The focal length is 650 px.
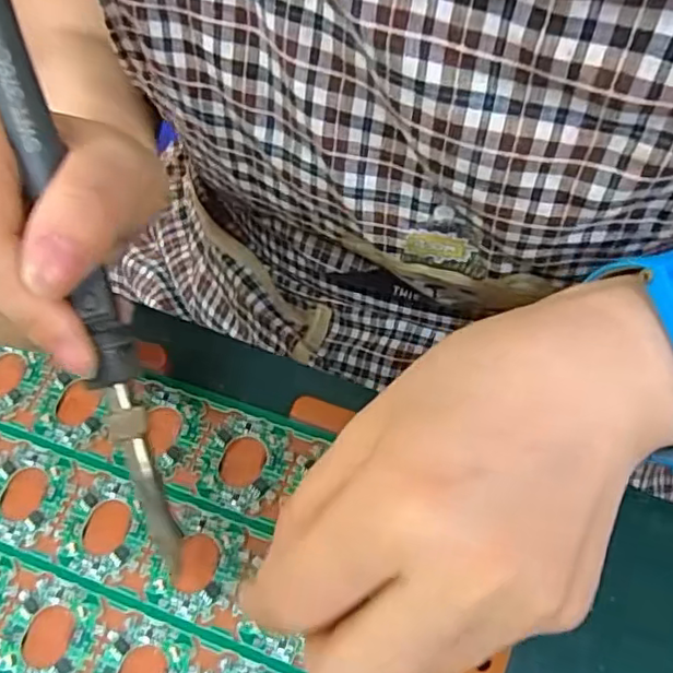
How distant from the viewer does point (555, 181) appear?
190 millimetres

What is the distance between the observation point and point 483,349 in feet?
0.556

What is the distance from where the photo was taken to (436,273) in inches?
9.63

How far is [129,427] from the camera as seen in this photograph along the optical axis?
189mm

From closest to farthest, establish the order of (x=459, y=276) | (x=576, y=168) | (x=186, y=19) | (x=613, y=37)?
(x=613, y=37)
(x=576, y=168)
(x=186, y=19)
(x=459, y=276)

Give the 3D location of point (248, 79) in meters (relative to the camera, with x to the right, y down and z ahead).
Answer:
(-0.028, -0.078, 0.217)

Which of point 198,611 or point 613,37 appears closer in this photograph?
point 613,37

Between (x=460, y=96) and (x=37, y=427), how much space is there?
0.180 m

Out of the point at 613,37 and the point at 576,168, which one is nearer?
the point at 613,37

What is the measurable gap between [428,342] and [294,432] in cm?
9.8

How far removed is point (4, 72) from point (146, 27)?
0.166 feet

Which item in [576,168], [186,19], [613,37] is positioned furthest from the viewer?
[186,19]

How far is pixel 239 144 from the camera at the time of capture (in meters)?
0.240

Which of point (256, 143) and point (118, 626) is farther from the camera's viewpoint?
point (256, 143)

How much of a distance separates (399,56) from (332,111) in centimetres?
3.3

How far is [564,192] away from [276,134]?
93 millimetres

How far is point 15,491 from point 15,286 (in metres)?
0.093

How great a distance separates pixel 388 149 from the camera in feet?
0.688

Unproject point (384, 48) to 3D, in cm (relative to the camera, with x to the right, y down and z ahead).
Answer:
(1.1, -7.0, 17.8)

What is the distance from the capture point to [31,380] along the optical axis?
246mm

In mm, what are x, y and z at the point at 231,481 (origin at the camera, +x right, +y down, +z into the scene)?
(-38, 53, 225)

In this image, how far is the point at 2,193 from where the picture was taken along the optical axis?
6.94 inches

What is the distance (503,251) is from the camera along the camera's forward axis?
0.724 feet
